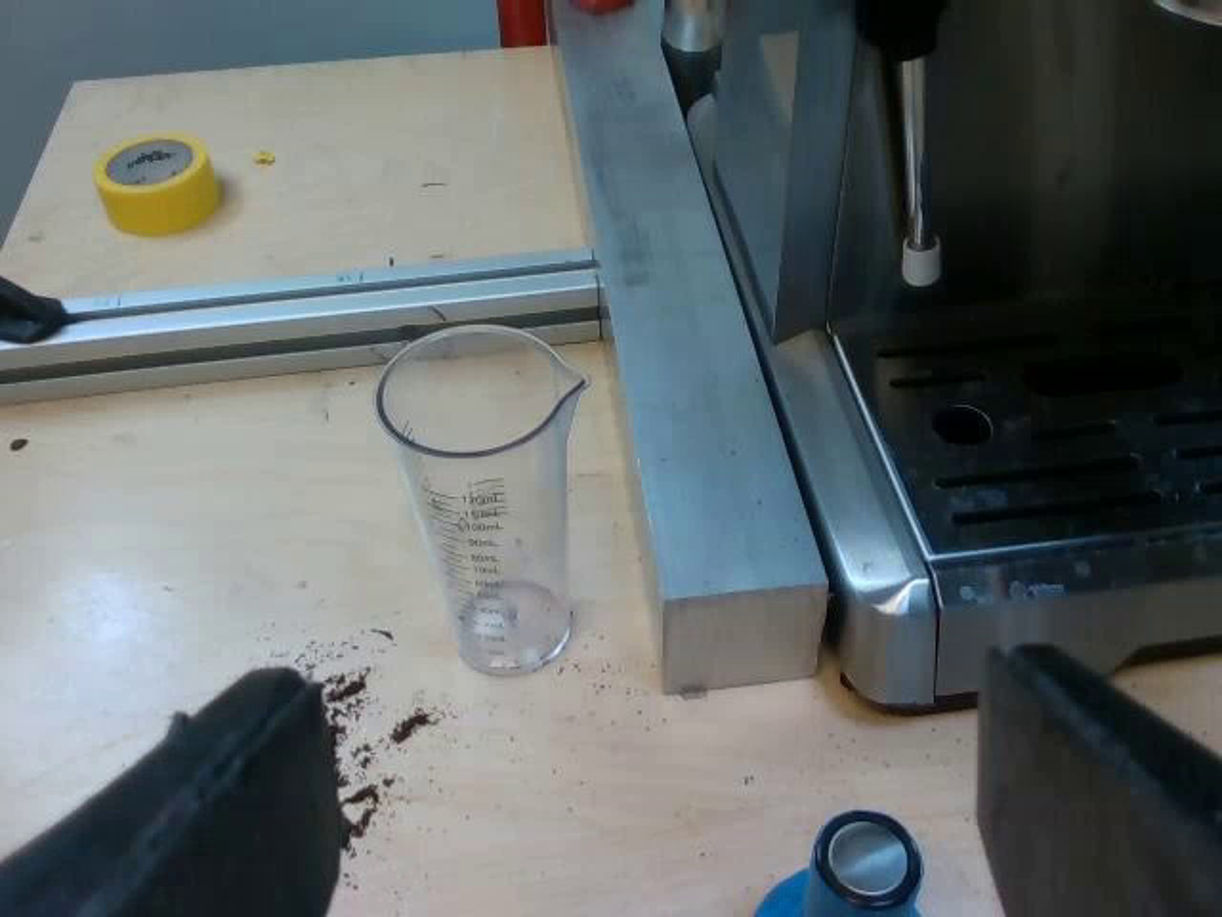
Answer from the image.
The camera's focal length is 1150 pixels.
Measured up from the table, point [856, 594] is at 5 centimetres.
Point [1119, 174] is 11 centimetres above the table.
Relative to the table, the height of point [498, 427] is 8 centimetres.
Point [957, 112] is 14 centimetres above the table.
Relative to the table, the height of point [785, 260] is 9 centimetres.
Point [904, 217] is 10 centimetres above the table.
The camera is 33 centimetres above the table.
